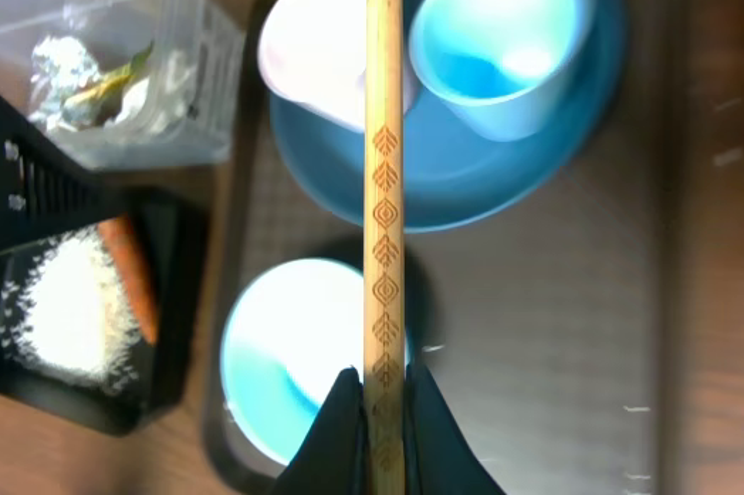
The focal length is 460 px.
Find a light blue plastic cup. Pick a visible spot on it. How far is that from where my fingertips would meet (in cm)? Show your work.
Where the fingertips would meet: pixel (372, 406), depth ≈ 9.5 cm
Light blue plastic cup: pixel (499, 33), depth ≈ 24.9 cm
Forward = object depth − fingertip depth = 24.9 − 9.5 = 15.4 cm
Right of the fingertips ≈ 6.8 cm
Down from the fingertips ≈ -14.6 cm
Distance = √(forward² + right² + down²) = √(15.4² + 6.8² + (-14.6)²) = 22.3 cm
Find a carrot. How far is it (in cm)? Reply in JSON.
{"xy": [117, 233], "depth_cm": 37.7}
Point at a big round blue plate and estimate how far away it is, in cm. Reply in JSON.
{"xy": [470, 175], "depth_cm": 29.2}
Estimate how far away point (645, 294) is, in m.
0.248
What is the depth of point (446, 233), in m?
0.296
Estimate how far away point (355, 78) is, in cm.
24.1
